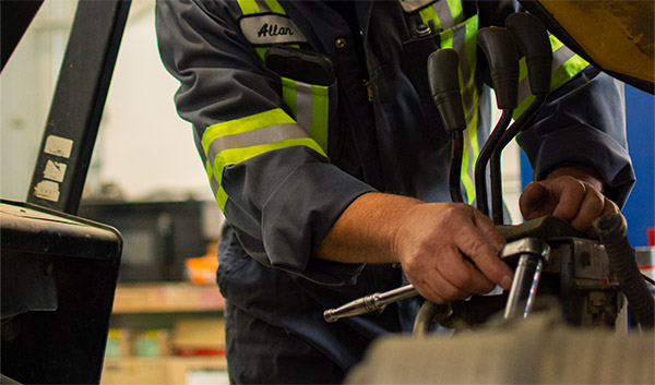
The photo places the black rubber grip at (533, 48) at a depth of 1.3 metres.
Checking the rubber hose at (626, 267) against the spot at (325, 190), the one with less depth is the rubber hose at (626, 267).
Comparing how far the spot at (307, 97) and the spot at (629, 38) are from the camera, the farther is the spot at (307, 97).
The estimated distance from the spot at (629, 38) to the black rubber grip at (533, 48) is 0.2 metres.
